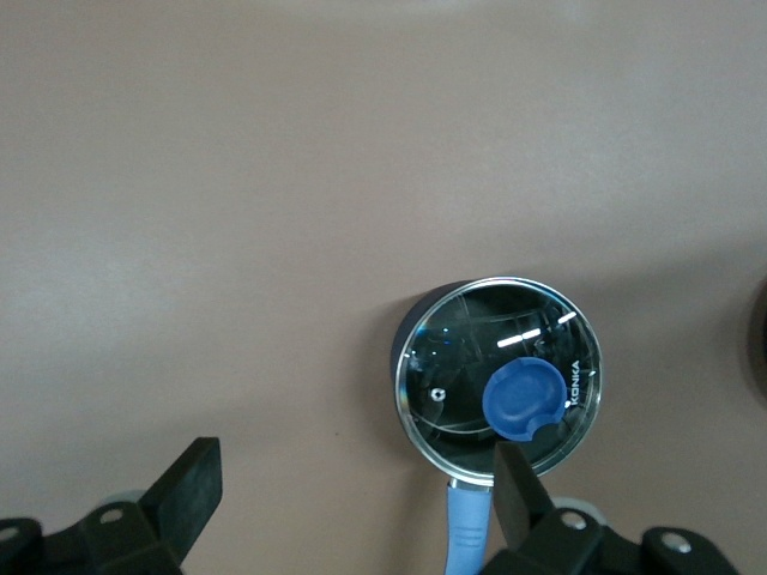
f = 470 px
Operator: The blue knob: how far in front of the fingers, along the direction the hand points? Use a full sentence.
Robot: Along the tool axis, the blue knob sits beyond the tool tip by 16.8 centimetres.
Operator: My fingers vs the blue knob: how far apart, left to right? Use a full sentence.
Robot: The off-center distance of the blue knob from the gripper centerline is 10.9 centimetres to the right.
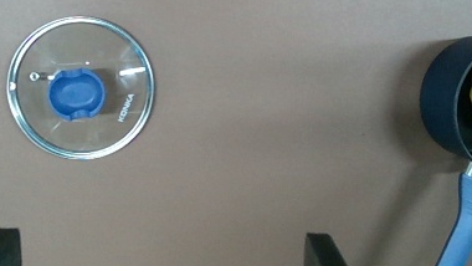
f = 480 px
Operator: The blue knob: how far in front of the fingers, along the direction the hand points? Use a full sentence.
Robot: Along the tool axis, the blue knob sits beyond the tool tip by 37.5 centimetres.
Operator: My fingers vs the blue knob: how far apart, left to right? Use a full sentence.
Robot: The off-center distance of the blue knob from the gripper centerline is 12.3 centimetres to the left.
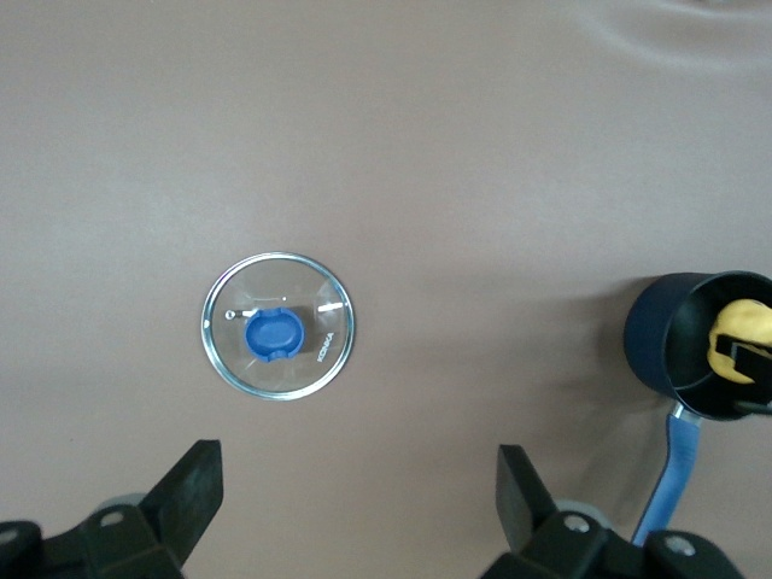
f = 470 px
Operator: The blue knob: how far in front of the fingers, along the direction the hand points? Use a full sentence.
Robot: Along the tool axis, the blue knob sits beyond the tool tip by 33.8 centimetres.
Operator: My fingers vs the blue knob: how far apart, left to right? Use a full sentence.
Robot: The off-center distance of the blue knob from the gripper centerline is 11.4 centimetres to the left.
